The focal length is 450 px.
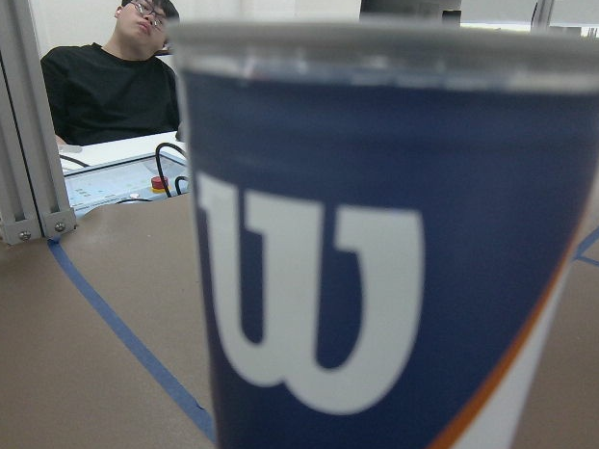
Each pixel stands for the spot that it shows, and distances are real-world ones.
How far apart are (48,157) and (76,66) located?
38.51 inches

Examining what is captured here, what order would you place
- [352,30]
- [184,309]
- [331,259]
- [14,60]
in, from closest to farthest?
1. [331,259]
2. [352,30]
3. [184,309]
4. [14,60]

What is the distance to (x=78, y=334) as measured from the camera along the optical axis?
33.1cm

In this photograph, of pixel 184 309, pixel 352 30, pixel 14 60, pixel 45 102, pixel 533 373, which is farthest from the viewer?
pixel 45 102

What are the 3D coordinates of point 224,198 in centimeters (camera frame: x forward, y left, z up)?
(13.7, 2.3, 0.8)

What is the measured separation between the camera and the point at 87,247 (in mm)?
447

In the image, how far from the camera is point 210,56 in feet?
0.467

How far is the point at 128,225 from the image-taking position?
49.1 centimetres

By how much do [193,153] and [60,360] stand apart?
23.2 cm

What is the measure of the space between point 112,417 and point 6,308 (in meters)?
0.160

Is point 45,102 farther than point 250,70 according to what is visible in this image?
Yes

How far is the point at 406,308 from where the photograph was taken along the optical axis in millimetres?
128

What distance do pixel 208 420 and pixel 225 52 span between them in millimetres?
213

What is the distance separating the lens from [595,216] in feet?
1.819

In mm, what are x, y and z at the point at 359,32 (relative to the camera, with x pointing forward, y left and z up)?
(143, -19, 61)

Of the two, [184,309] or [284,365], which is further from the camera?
[184,309]

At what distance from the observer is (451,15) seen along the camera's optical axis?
1008mm

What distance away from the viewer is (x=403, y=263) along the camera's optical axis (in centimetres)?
12.4

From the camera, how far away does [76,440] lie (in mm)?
250

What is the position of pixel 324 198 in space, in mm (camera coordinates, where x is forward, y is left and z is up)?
(120, -7, 7)

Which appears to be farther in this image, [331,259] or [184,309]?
[184,309]

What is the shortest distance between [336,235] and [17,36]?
40.2 centimetres

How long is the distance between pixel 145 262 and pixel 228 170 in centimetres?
32.1
